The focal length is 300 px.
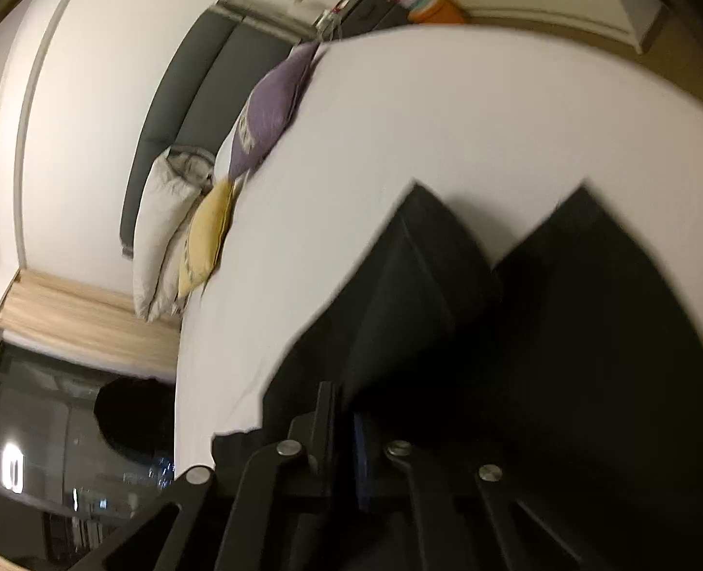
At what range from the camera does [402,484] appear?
62 mm

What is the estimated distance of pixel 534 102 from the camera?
0.168 m

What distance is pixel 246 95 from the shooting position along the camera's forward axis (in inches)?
66.01

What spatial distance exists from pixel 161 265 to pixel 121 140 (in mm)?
1169

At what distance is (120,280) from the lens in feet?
8.230

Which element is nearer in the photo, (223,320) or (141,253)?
(223,320)

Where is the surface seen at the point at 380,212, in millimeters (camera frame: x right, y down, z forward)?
(30, -74, 293)

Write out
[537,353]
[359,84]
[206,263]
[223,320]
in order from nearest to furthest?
[537,353], [359,84], [223,320], [206,263]

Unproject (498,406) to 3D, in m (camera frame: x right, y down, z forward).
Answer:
(0.081, 0.064, 0.138)

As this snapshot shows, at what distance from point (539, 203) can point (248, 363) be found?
0.479 m

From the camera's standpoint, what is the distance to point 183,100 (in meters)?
1.561

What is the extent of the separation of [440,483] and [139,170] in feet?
8.632

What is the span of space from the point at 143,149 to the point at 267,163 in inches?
66.39

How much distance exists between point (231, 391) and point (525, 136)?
1.987ft

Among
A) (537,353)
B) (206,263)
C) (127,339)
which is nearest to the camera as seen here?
(537,353)

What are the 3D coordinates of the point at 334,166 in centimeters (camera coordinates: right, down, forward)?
(-2.4, -18.4, 43.1)

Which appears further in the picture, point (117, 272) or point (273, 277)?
point (117, 272)

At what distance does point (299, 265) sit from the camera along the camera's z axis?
1.365 ft

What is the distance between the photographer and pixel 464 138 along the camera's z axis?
0.223 m

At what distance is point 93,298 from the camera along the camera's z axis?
2291 millimetres

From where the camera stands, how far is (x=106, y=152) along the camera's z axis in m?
1.642

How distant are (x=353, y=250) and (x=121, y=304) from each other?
10.853 ft

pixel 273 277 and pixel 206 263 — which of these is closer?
pixel 273 277
